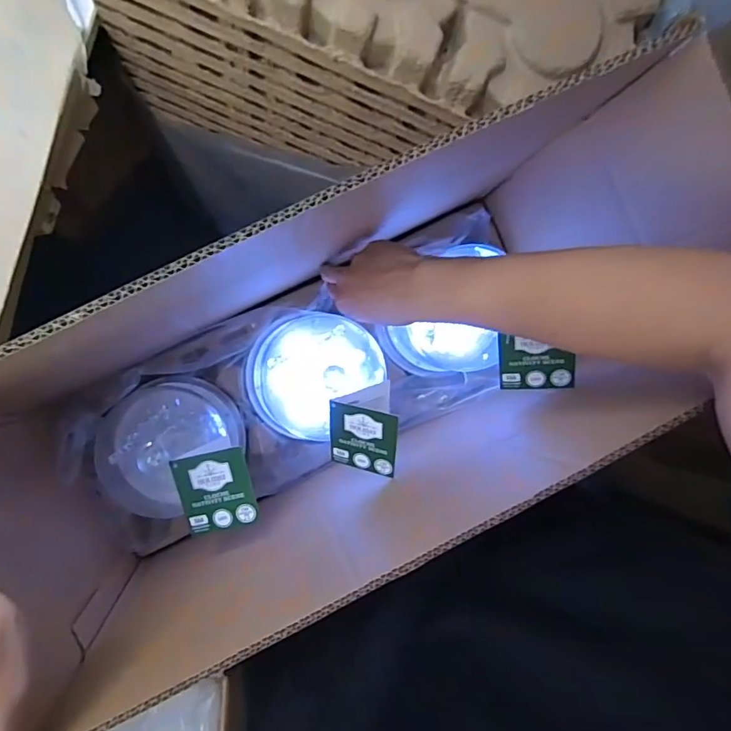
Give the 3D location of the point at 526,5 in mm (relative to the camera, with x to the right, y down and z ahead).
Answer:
(145, -331, 512)

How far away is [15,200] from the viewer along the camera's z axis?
515 mm

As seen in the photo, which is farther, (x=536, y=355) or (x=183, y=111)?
(x=183, y=111)

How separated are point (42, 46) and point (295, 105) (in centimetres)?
26.9

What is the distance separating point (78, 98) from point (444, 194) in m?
0.420

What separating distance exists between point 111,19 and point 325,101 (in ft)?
0.818

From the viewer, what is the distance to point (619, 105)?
406 mm

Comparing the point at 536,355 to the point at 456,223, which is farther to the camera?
the point at 456,223

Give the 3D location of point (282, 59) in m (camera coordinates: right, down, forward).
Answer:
(-0.088, -0.305, 0.524)

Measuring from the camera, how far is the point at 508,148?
532 millimetres

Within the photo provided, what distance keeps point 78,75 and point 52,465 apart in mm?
417

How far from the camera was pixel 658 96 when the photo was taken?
37.7 cm

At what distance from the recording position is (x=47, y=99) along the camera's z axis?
1.700 feet

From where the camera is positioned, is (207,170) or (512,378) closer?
(512,378)

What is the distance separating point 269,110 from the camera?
24.71 inches

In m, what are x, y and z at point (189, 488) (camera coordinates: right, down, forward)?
(-0.151, 0.106, 0.404)

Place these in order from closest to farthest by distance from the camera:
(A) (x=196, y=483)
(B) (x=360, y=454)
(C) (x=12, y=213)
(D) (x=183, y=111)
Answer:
1. (A) (x=196, y=483)
2. (B) (x=360, y=454)
3. (C) (x=12, y=213)
4. (D) (x=183, y=111)

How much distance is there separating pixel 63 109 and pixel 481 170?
45.2cm

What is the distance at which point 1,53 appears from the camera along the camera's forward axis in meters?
0.513

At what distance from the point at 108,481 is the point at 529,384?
0.402m

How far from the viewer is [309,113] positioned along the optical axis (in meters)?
0.603

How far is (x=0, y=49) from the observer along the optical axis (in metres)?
0.513

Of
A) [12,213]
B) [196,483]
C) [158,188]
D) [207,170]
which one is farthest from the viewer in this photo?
[158,188]
